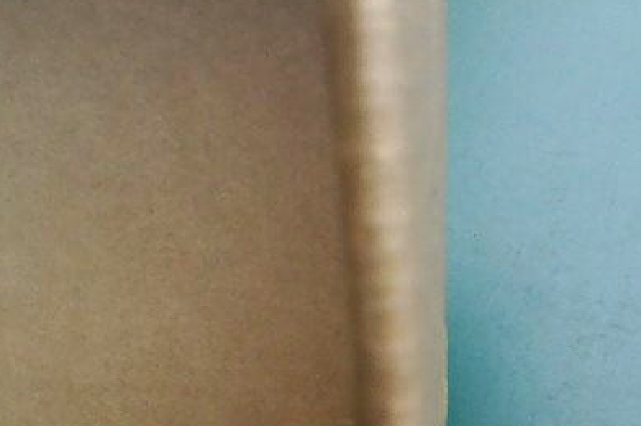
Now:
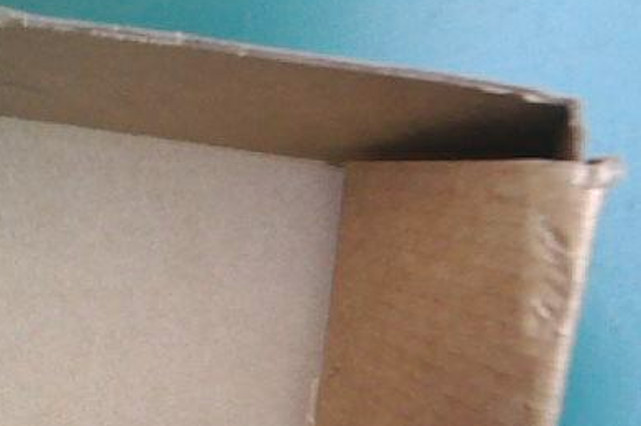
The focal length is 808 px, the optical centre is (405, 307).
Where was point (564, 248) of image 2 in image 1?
moved
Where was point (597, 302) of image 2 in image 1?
[502, 353]
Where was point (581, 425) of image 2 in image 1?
out of view
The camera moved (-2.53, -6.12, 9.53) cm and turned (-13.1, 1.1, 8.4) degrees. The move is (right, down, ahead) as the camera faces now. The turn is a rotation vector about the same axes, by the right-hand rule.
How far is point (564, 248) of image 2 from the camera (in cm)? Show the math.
Match in image 1: it moved, so can't triangulate
Estimated depth: about 12.9 cm
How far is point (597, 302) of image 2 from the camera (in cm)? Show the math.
Match in image 1: (502, 353)
Lens distortion: small
Corrected for the turn = (502, 353) rotated by (13.1, -1.1, -8.4) degrees = (480, 154)
Disparity in y = 154 - 302 = -148 px
Pixels from centre = 154 - 307 = -153 px
Depth = (focal length * move down - pixels from centre * move ahead) / disparity = (808 * (-6.12) - (-153) * 9.53) / (-148) = (-4944.96 - (-1458.09)) / (-148) = -3486.87 / (-148) = 23.6 cm
